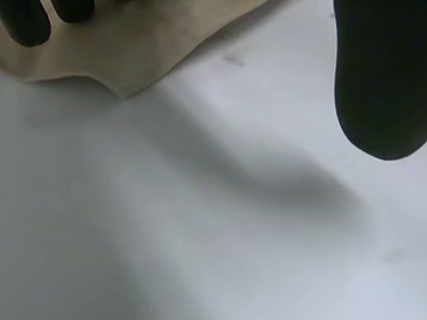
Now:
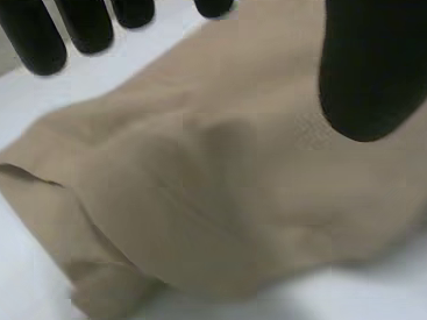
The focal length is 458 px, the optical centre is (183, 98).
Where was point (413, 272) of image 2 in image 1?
[185, 67]
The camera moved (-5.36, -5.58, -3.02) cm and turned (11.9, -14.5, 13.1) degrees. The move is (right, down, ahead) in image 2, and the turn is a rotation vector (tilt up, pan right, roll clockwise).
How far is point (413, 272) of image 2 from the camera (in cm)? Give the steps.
Match in image 1: (185, 67)
Lens distortion: small
With the camera's turn undone = (185, 67) rotated by (-11.9, 14.5, -13.1) degrees = (307, 149)
Parallax in y = 149 - 272 = -123 px
Pixels from centre = 149 - 98 = 51 px
Depth = (focal length * move down - pixels from centre * move ahead) / parallax = (458 * (-5.58) - 51 * (-3.02)) / (-123) = (-2555.64 - (-154.02)) / (-123) = -2401.62 / (-123) = 19.5 cm
